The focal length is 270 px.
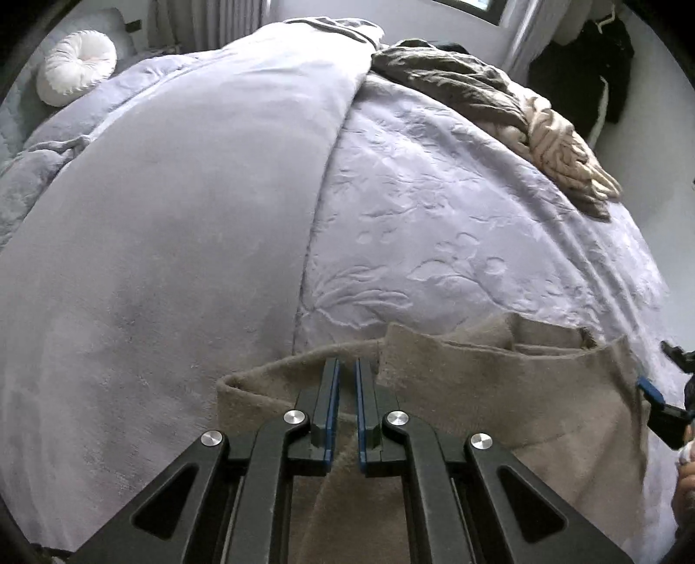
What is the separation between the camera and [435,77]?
0.370 meters

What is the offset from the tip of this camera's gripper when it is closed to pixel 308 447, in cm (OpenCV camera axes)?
(-1.2, 1.1, -5.8)

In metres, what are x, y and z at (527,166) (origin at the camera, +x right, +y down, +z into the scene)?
(0.244, -0.177, 0.276)

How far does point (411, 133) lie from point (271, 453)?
394 millimetres

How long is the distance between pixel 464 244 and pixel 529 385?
138mm

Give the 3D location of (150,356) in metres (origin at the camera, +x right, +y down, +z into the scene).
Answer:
(-0.124, 0.038, 0.134)

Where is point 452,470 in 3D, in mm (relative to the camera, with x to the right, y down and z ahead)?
(31, 52, 64)

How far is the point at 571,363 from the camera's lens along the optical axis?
0.186m

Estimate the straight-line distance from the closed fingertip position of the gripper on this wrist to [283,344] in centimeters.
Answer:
5.8

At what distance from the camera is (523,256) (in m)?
0.237

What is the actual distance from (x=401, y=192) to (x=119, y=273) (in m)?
0.255

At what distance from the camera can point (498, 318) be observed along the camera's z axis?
7.85 inches

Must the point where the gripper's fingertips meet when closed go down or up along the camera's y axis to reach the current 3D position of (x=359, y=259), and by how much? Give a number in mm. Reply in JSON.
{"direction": "up", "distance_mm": 64}

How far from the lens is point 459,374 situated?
0.546 ft

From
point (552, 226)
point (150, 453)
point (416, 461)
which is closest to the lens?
point (416, 461)

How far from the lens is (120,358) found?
12.4cm

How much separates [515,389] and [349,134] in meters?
0.326

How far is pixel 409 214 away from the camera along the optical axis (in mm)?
236

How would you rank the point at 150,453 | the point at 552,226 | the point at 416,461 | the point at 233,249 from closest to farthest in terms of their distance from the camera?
1. the point at 416,461
2. the point at 150,453
3. the point at 233,249
4. the point at 552,226

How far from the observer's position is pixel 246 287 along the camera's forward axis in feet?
0.577

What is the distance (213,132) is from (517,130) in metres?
0.439

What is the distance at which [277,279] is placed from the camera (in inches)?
7.40

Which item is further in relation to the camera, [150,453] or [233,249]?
[233,249]

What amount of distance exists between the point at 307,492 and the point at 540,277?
28.0 cm

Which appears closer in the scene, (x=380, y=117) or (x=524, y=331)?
(x=524, y=331)

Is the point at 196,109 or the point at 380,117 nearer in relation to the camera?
the point at 196,109

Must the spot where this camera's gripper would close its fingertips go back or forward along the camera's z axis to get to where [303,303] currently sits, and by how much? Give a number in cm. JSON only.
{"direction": "forward", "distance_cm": 5.8}
